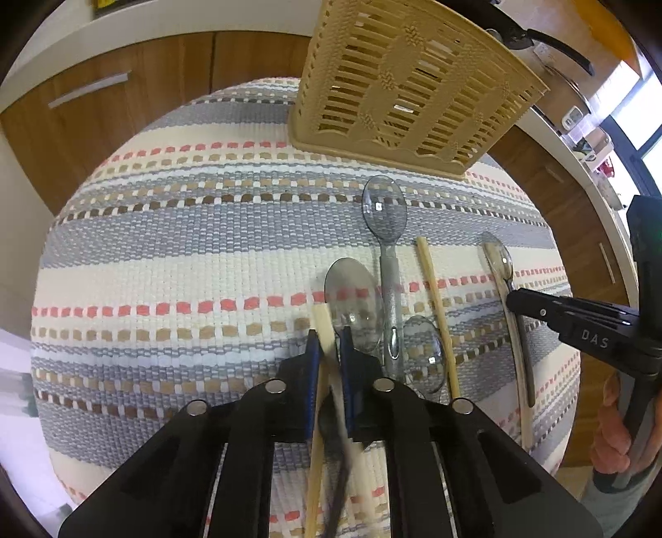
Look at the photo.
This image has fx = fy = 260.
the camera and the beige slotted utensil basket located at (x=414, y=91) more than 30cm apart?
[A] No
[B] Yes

[A]

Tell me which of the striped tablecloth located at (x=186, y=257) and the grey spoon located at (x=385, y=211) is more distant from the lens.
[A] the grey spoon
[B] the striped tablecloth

[A]

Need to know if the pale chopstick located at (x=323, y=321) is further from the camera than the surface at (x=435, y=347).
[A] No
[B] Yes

[A]

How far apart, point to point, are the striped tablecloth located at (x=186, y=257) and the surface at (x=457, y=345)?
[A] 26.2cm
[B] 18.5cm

[B]

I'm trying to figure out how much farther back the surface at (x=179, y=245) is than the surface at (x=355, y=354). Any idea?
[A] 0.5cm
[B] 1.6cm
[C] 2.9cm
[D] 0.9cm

[C]

